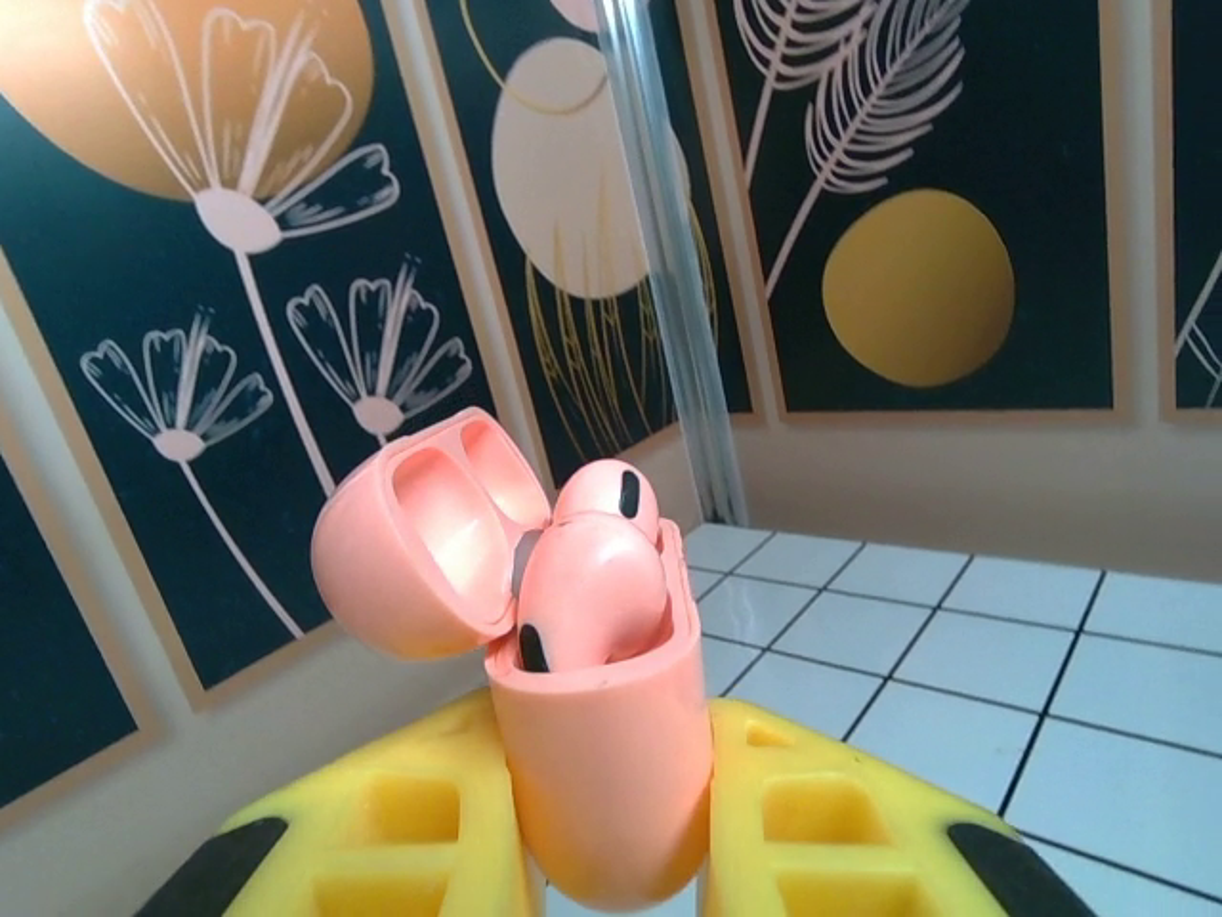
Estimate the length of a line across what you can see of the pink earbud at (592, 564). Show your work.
True size ~ 1.3 cm
Endpoints: (524, 572), (659, 557)
Size in the image = sqrt((659 - 524)**2 + (572 - 557)**2) = 136 px
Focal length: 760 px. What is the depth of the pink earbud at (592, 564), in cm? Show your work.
Depth = focal length * true size / size in the image = 760 * 1.3 / 136 = 7.3 cm
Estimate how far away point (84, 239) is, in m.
0.458
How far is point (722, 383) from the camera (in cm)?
87.8
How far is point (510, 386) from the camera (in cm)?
70.5
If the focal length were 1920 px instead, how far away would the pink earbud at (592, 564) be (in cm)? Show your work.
Depth = focal length * true size / size in the image = 1920 * 1.3 / 136 = 18.4 cm
